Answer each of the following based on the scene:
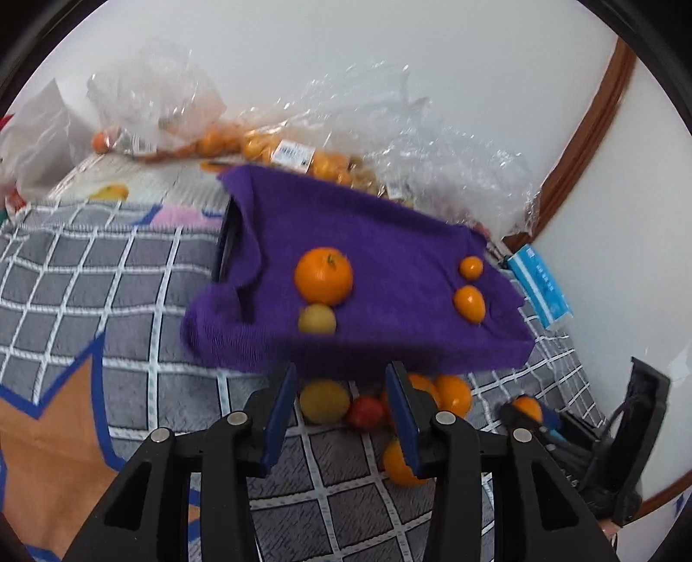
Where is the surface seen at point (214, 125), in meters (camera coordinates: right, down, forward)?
(-0.183, -0.253, 0.288)

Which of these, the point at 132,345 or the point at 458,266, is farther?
the point at 458,266

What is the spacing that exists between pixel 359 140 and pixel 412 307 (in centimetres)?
27.4

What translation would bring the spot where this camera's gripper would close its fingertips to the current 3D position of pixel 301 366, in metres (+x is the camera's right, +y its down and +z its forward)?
(-0.023, 0.003, 0.017)

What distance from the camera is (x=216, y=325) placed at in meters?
0.120

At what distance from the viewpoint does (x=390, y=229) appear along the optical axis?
0.325 meters

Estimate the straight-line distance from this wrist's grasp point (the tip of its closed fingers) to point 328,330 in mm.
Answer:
39

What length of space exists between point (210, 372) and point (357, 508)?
0.372 feet

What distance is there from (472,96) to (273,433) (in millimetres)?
587

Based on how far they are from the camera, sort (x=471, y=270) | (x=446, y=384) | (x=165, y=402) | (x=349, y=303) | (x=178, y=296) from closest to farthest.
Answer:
(x=165, y=402)
(x=178, y=296)
(x=446, y=384)
(x=349, y=303)
(x=471, y=270)

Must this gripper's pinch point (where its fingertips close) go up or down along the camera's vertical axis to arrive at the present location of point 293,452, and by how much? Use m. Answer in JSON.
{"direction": "down", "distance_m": 0.047}

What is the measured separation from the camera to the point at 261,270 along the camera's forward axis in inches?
7.73

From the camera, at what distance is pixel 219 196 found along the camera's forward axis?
0.245m

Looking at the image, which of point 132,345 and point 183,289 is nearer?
point 132,345

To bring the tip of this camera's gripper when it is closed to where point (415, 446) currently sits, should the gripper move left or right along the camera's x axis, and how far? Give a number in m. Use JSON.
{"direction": "right", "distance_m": 0.022}

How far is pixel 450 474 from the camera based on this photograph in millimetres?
52

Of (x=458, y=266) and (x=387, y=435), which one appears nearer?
(x=387, y=435)

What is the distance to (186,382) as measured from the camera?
12.4cm

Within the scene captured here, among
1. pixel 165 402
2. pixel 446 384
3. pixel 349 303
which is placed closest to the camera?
pixel 165 402

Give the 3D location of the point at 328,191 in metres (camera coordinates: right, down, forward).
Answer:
(-0.014, -0.123, 0.281)

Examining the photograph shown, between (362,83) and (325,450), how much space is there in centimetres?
42.0

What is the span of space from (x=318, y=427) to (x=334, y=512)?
0.052 meters

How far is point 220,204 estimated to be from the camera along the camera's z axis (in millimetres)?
238

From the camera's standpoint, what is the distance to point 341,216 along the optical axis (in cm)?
29.5

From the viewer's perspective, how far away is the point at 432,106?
0.372 metres

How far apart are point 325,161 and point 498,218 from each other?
38.0cm

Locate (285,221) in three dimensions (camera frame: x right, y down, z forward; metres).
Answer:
(-0.056, -0.079, 0.252)
